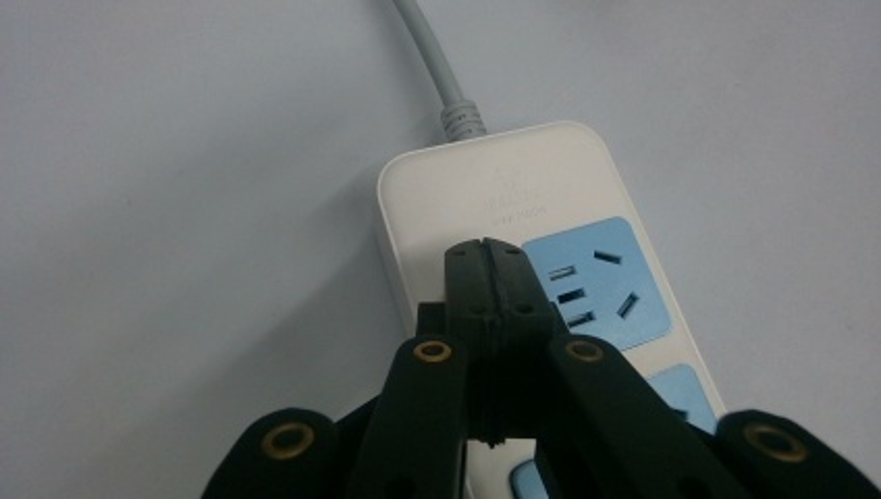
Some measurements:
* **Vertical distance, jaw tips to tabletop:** 30 mm
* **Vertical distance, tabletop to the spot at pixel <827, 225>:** 0 mm
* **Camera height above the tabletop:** 137 mm
